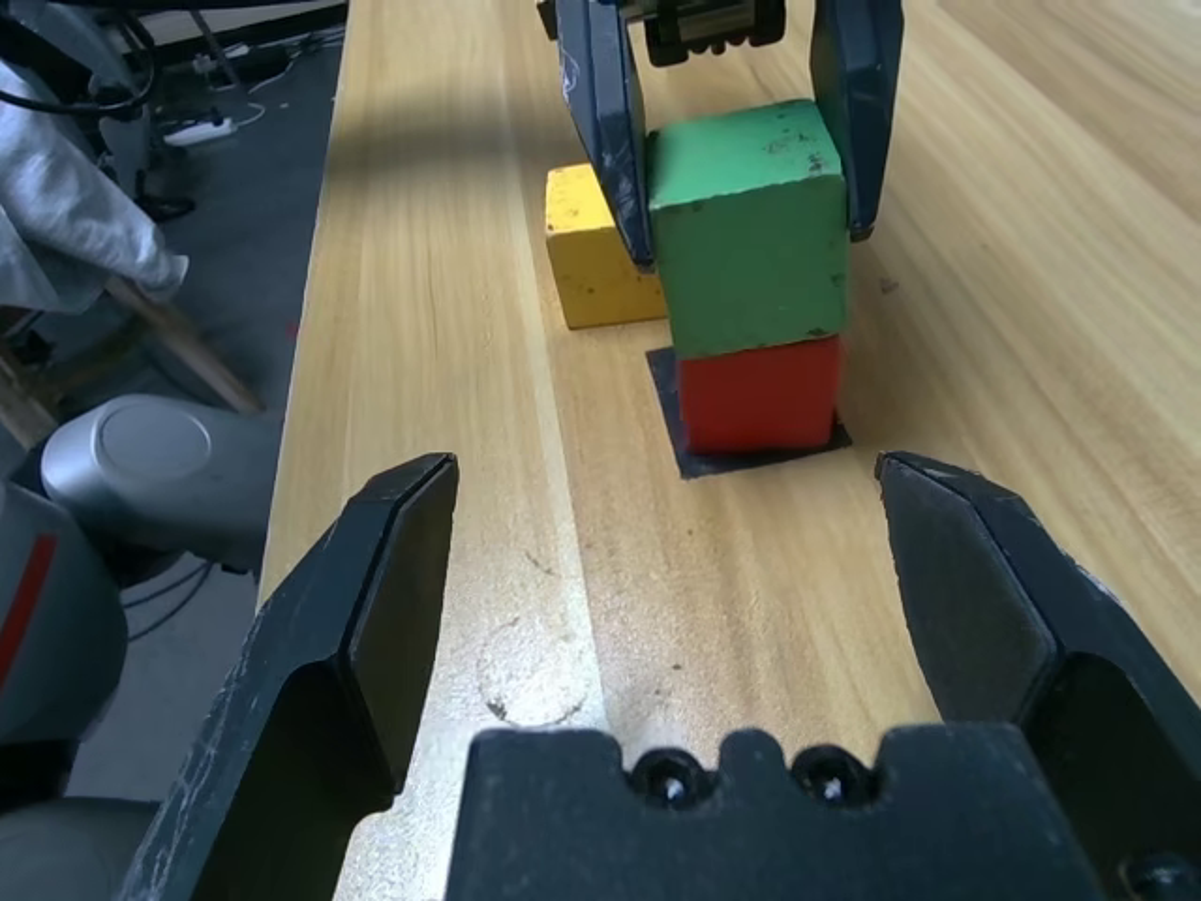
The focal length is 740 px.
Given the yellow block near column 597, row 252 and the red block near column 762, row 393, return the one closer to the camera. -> The red block is closest.
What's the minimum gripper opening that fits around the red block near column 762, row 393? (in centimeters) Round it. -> Around 4 cm, I'd say.
